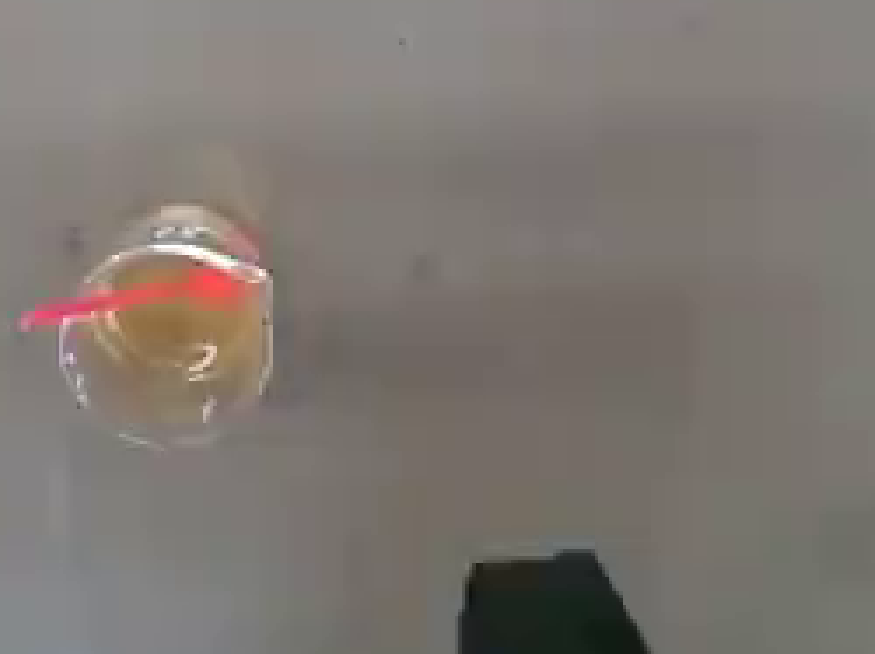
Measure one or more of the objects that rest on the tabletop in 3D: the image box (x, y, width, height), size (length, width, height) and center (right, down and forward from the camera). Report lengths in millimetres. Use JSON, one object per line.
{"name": "clear glass cup", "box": [60, 203, 213, 245], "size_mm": [81, 77, 89], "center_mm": [-102, -8, 538]}

